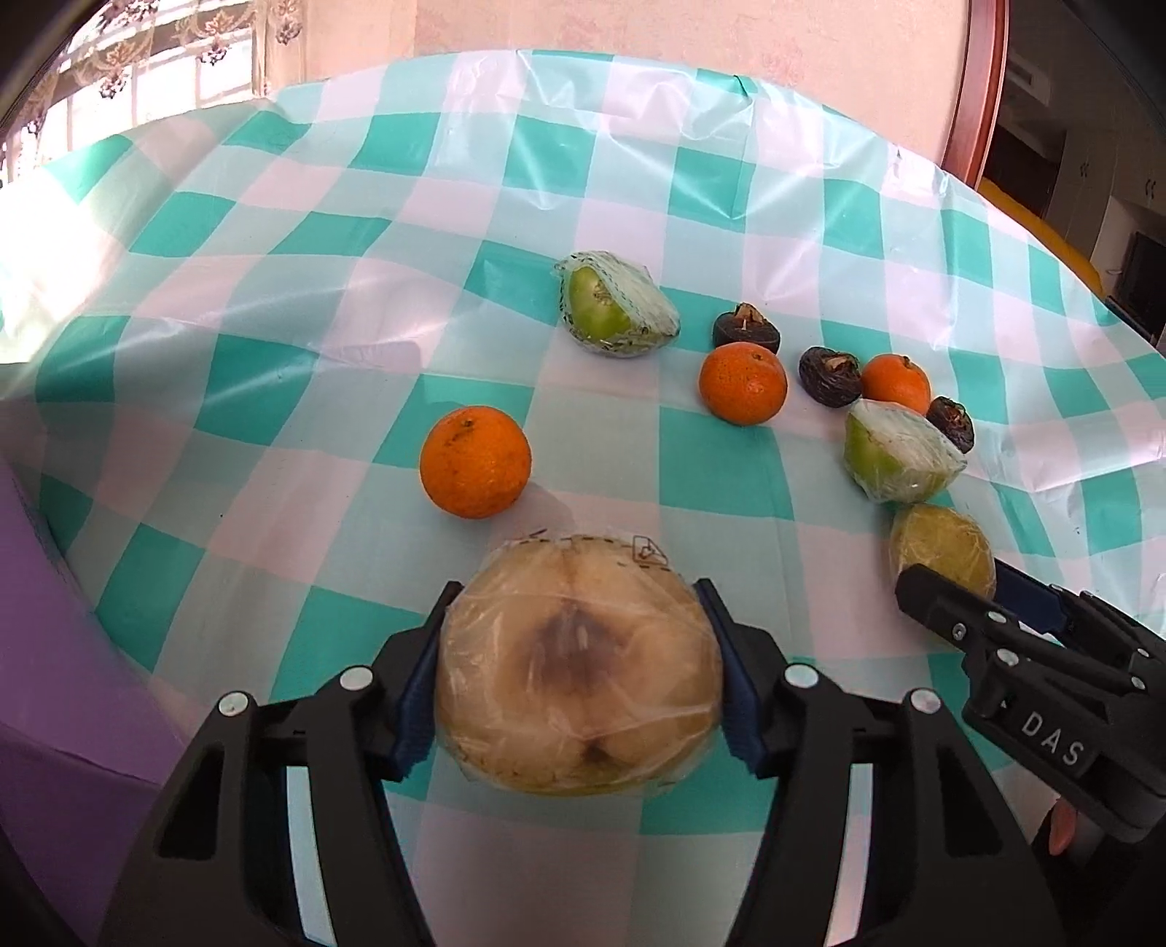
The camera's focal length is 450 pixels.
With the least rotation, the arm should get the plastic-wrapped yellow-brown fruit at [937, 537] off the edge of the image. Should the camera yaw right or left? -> left
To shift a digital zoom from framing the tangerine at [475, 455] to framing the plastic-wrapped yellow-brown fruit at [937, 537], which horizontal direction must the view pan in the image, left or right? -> right
